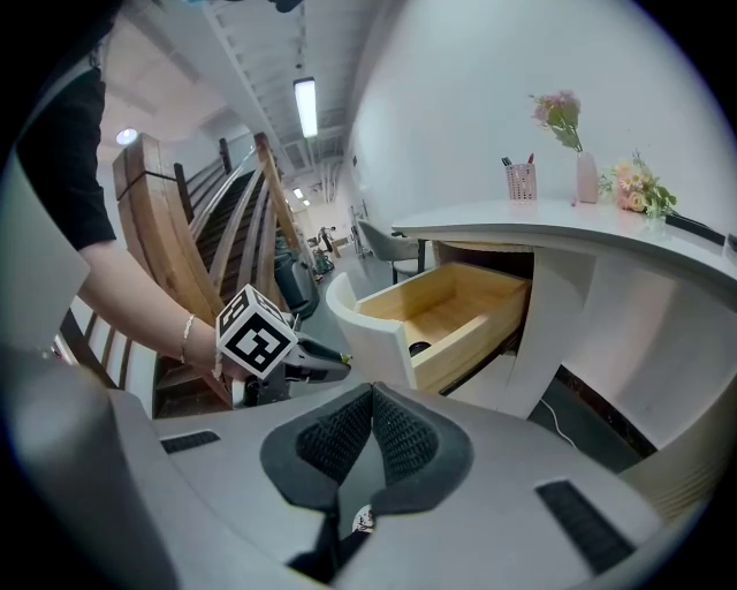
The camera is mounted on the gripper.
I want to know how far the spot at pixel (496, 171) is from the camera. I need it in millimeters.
588 millimeters

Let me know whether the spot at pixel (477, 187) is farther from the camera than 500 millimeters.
Yes

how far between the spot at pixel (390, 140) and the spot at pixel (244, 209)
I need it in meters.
1.424 meters

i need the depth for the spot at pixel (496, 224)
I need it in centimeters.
16.0 centimeters

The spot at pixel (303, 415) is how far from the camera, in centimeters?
6.5 centimeters

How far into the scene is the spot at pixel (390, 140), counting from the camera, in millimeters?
1326 millimeters

